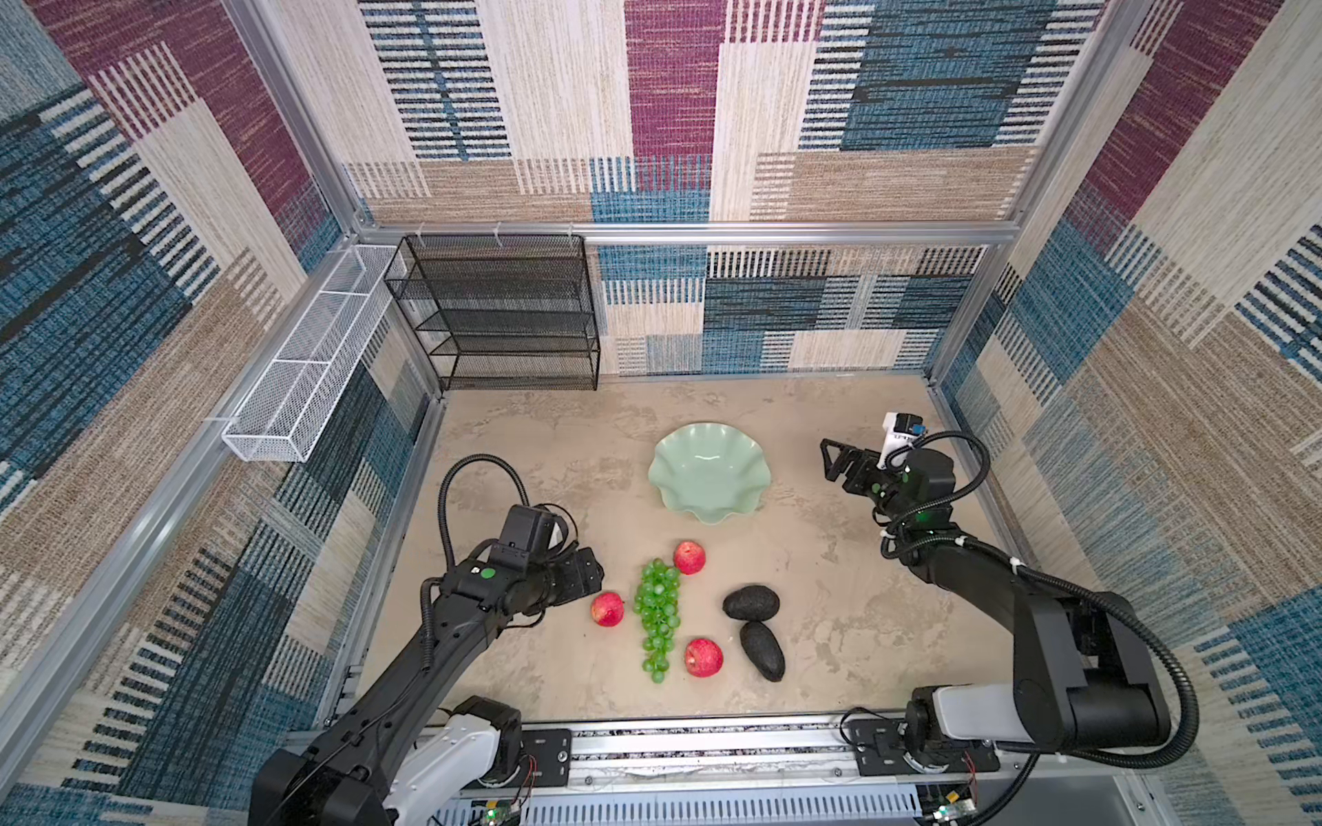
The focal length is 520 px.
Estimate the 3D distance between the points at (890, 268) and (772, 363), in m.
0.329
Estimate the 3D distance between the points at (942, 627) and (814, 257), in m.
0.714
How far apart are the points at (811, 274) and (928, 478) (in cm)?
55.6
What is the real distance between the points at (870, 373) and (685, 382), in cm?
45.3
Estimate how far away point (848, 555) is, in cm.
95.2
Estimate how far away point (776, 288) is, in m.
1.099
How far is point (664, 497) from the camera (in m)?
0.952
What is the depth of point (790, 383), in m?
1.226
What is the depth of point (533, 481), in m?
1.057
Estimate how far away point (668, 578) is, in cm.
88.2
